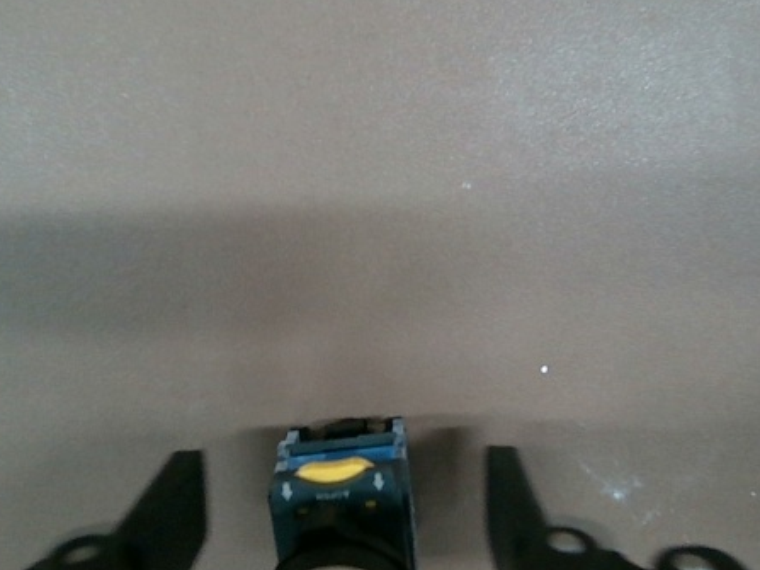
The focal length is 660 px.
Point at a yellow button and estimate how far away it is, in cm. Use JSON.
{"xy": [332, 472], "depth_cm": 13.7}
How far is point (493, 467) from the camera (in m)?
0.144
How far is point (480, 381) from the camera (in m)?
0.169
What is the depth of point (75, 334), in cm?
16.6
